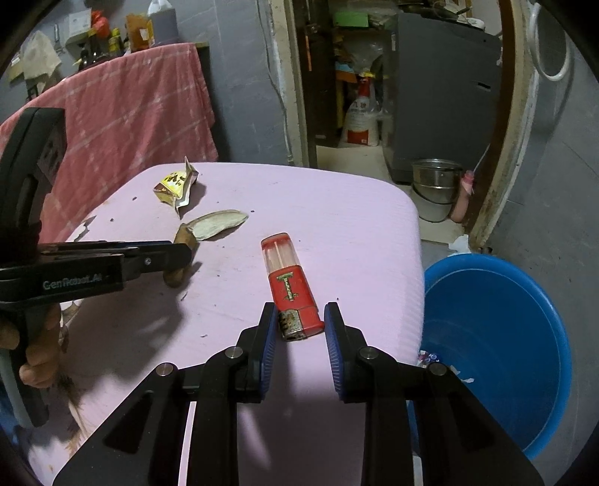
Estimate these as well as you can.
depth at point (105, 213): 25.6 centimeters
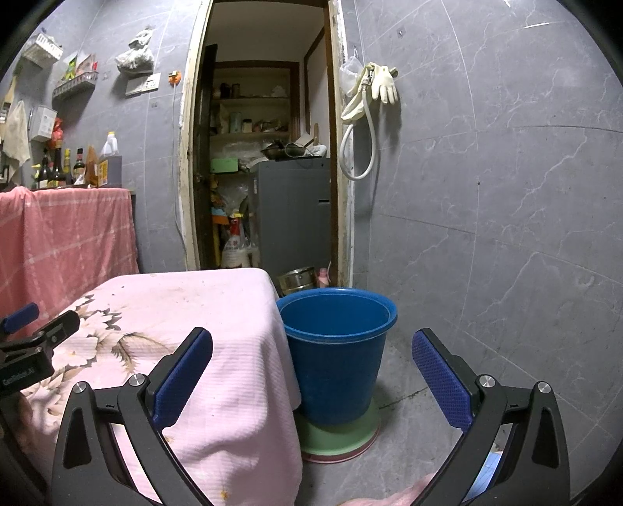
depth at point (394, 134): 83.0 centimeters
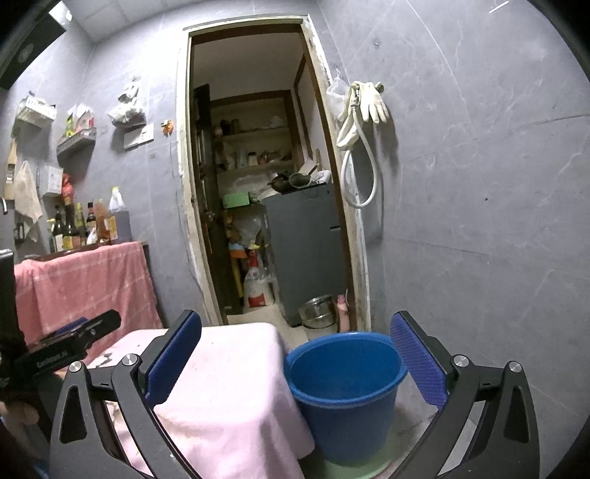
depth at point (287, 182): 144.0 centimeters
